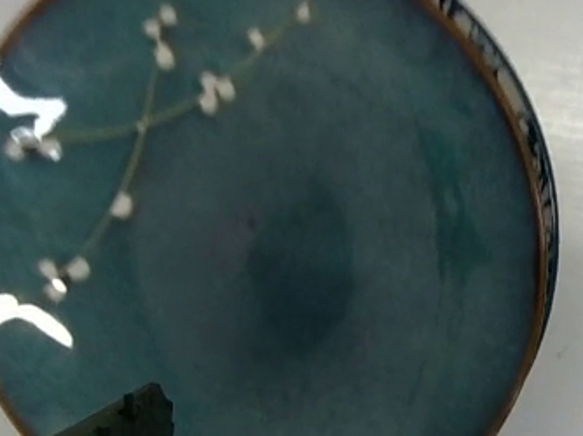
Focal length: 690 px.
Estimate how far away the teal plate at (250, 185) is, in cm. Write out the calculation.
Actual size ≈ 20.7 cm
Edge pixels: (3, 39), (505, 413)
Size in pixels = sqrt((505 - 3)^2 + (413 - 39)^2) = 626 px
Depth = focal length * actual size / size in pixels = 690 * 20.7 / 626 = 22.8 cm
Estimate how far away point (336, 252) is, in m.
0.238
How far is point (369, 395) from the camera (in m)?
0.237
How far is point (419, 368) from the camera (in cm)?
22.8
